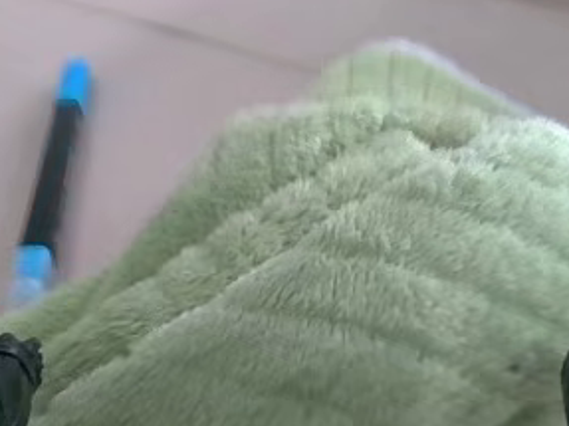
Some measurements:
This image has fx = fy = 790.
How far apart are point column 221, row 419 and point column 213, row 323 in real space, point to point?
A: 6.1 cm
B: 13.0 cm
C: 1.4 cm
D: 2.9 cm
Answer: C
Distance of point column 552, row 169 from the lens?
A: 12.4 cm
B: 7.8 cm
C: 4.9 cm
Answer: A
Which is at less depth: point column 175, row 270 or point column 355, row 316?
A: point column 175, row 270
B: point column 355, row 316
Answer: B
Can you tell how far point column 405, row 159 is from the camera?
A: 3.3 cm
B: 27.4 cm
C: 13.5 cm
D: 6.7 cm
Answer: C
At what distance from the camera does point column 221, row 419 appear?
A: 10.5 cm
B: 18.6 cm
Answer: A
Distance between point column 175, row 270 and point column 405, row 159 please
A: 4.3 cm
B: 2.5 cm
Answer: A
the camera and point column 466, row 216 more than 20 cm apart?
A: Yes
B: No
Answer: B
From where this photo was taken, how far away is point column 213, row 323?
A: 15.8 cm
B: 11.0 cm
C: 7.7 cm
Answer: B
